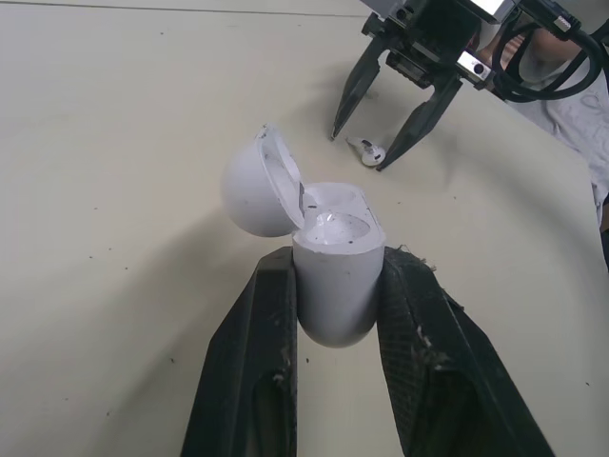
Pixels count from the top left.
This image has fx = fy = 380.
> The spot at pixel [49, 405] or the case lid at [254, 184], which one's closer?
From the camera's viewpoint, the closer of the case lid at [254, 184] and the spot at pixel [49, 405] is the case lid at [254, 184].
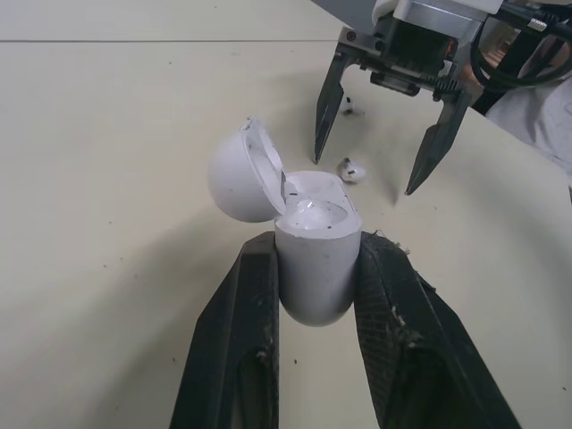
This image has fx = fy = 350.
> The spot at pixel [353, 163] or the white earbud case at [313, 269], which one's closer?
From the camera's viewpoint, the closer of the white earbud case at [313, 269] and the spot at pixel [353, 163] is the white earbud case at [313, 269].
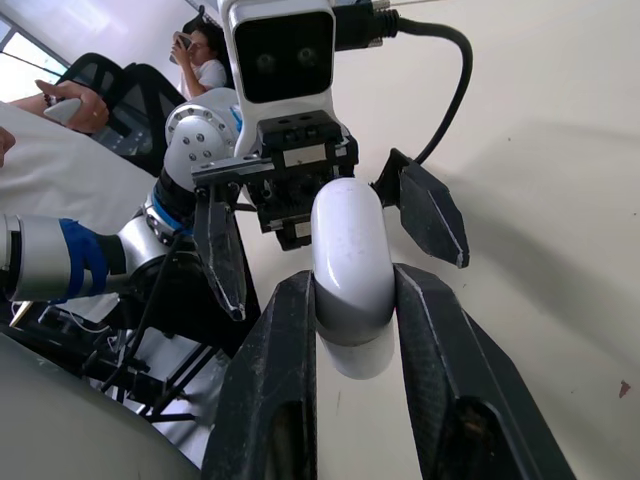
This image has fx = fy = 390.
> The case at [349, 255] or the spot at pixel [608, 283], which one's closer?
From the camera's viewpoint, the closer of the spot at pixel [608, 283] and the case at [349, 255] is the case at [349, 255].
